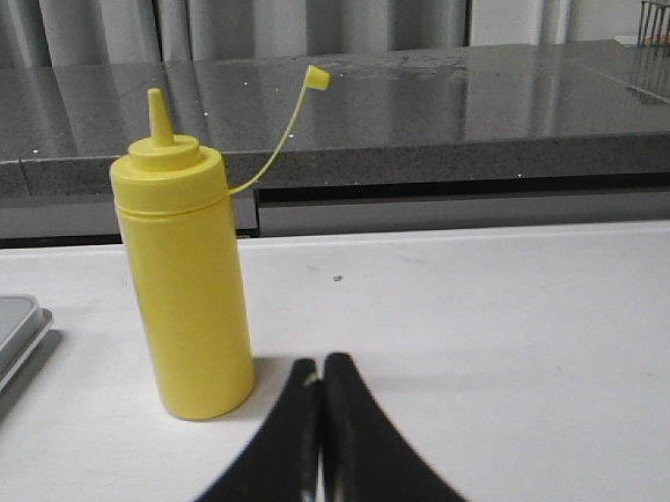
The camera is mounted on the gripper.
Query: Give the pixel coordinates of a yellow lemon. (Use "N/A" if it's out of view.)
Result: N/A
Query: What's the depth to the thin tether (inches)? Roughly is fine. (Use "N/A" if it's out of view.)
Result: 11 in.
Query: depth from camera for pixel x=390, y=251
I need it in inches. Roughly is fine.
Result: 22 in.
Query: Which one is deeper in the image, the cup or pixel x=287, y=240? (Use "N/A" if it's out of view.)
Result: N/A
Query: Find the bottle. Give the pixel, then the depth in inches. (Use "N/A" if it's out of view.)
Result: x=188, y=293, 13 in
